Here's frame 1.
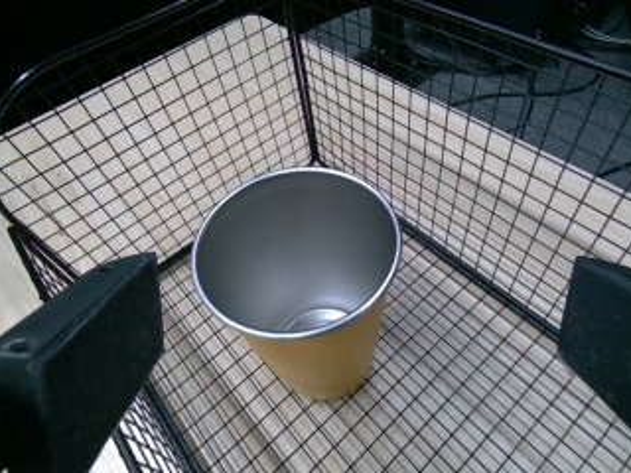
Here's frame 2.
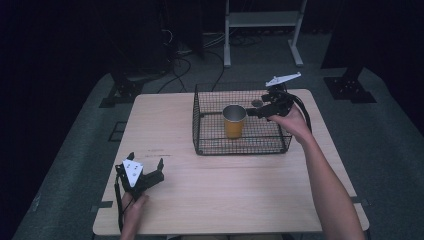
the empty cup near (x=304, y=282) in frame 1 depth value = 26 cm
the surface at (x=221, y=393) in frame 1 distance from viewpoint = 26 cm
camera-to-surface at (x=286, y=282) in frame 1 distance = 25 cm
